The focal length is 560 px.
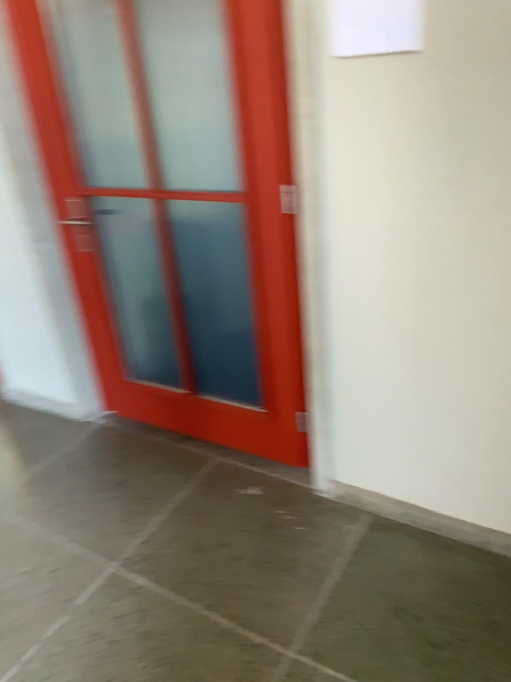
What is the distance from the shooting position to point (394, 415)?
1.86 m

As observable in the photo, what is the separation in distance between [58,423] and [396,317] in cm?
179

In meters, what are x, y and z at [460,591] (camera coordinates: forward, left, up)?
(1.71, -0.62, -0.78)

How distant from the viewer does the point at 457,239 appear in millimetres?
1498

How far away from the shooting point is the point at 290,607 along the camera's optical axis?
172 centimetres

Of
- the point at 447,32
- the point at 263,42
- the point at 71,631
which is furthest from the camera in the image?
the point at 71,631

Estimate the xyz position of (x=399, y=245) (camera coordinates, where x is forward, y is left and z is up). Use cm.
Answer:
(159, -41, 25)

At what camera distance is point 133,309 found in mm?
2348

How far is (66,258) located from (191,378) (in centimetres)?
73

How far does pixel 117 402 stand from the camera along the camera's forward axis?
104 inches

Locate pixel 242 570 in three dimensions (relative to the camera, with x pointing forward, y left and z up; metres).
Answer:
(1.86, 0.04, -0.78)

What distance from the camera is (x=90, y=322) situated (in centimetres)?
249

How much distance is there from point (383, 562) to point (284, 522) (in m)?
0.37

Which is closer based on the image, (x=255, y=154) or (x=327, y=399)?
(x=255, y=154)

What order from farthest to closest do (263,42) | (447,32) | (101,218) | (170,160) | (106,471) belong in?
1. (101,218)
2. (106,471)
3. (170,160)
4. (263,42)
5. (447,32)

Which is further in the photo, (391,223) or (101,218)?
(101,218)

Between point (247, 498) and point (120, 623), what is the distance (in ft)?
2.09

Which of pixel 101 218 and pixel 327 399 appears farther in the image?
pixel 101 218

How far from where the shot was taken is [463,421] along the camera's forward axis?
1.73 m

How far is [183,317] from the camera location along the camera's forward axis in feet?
7.40

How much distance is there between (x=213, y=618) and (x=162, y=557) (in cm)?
31

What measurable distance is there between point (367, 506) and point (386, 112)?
1.34m

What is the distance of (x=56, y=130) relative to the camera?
2.22 m
